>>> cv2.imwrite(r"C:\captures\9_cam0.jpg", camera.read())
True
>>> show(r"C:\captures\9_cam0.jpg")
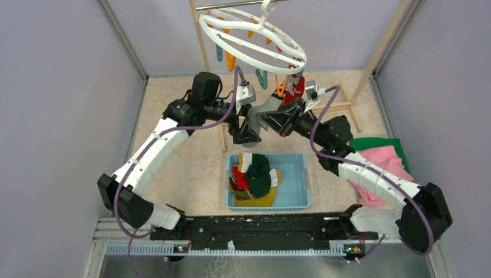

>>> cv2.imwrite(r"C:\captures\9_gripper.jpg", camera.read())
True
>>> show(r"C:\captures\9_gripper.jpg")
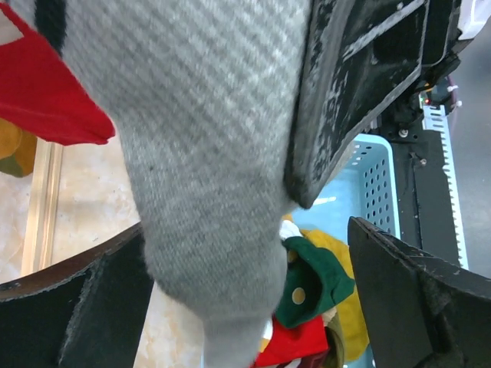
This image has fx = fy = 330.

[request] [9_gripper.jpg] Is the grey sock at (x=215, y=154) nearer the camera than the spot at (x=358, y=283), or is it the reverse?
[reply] The grey sock at (x=215, y=154).
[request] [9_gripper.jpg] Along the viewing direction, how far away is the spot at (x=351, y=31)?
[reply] ~2.9 inches.
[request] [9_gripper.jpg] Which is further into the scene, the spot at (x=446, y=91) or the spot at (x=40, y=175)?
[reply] The spot at (x=446, y=91).
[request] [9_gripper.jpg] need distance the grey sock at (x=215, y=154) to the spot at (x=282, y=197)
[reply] ~0.7 inches.
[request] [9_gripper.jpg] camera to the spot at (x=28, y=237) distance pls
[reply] ~16.5 inches.
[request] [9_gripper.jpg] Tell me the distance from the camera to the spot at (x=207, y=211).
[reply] ~3.0 inches.
